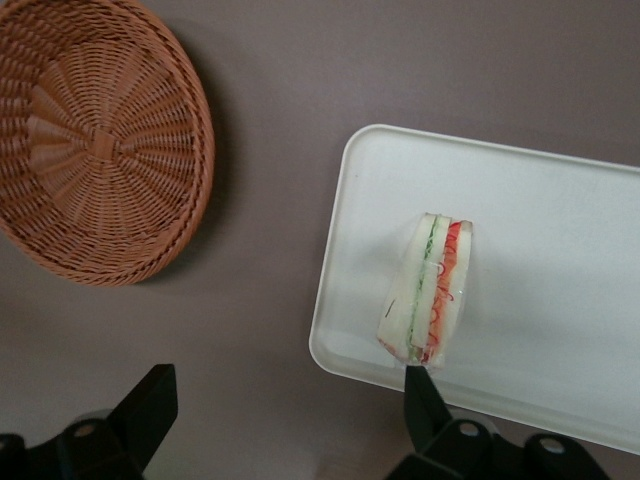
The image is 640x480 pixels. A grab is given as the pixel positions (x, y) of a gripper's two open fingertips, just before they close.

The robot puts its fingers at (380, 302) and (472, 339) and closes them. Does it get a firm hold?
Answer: Yes

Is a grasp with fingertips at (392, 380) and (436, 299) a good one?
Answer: No

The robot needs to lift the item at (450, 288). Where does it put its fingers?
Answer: [[375, 305], [478, 334]]

